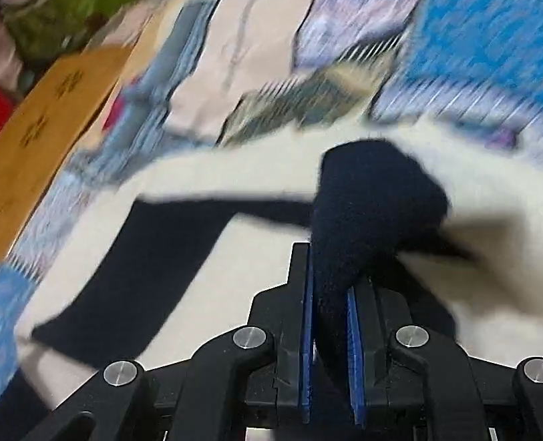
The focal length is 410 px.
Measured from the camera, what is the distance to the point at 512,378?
0.068 m

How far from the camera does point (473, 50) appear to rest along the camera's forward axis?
1.123 feet

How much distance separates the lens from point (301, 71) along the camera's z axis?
495 millimetres

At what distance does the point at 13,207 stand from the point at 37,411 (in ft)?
1.565

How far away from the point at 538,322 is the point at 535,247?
4.3cm

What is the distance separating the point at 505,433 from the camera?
0.064 metres

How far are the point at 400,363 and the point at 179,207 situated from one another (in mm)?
260

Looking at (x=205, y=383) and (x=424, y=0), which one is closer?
(x=205, y=383)

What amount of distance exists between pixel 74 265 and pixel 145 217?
80mm

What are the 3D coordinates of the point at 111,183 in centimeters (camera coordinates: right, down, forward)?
(-19.8, -4.0, 48.3)

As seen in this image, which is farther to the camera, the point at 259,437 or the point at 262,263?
the point at 262,263

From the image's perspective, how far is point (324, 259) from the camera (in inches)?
4.44

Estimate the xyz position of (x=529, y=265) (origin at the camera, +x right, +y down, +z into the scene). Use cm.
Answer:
(13.8, 2.9, 19.3)

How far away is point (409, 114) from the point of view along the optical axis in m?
0.311

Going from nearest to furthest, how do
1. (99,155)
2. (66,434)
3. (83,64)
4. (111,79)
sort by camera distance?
(66,434) → (99,155) → (111,79) → (83,64)

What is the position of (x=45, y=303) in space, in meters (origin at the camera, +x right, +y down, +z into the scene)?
(-0.190, 0.076, 0.306)

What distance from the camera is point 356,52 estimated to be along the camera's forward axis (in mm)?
441

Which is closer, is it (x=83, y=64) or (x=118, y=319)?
(x=118, y=319)

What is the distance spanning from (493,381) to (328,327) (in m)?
0.047

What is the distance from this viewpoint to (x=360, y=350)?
0.081 meters

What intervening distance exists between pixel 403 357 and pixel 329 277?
0.037m

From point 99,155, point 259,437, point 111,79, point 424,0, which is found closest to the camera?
point 259,437

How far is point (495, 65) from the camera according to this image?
12.72 inches
